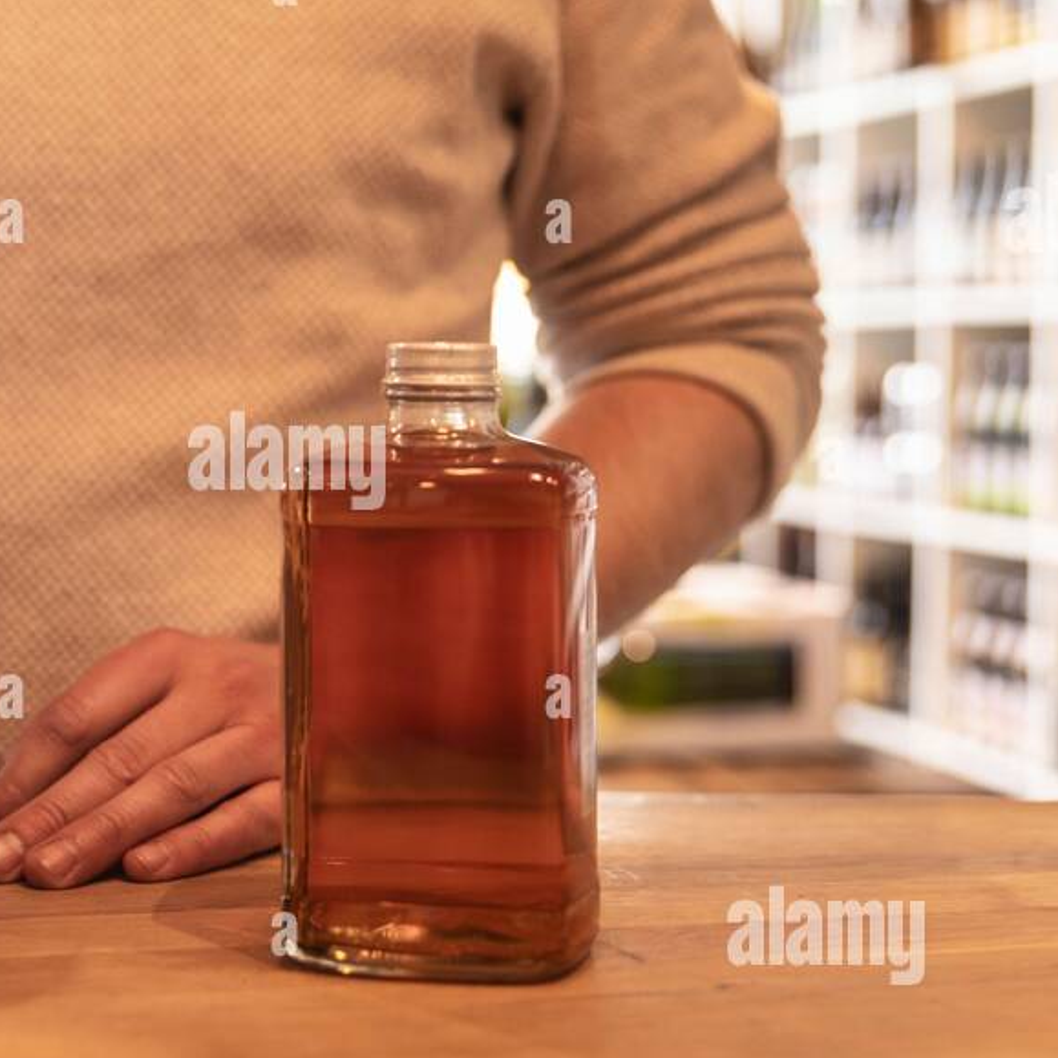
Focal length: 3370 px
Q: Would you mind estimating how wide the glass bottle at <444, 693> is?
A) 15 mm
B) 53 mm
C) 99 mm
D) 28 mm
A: C)
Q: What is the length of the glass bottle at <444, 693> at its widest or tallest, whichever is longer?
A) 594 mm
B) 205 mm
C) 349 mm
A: B)
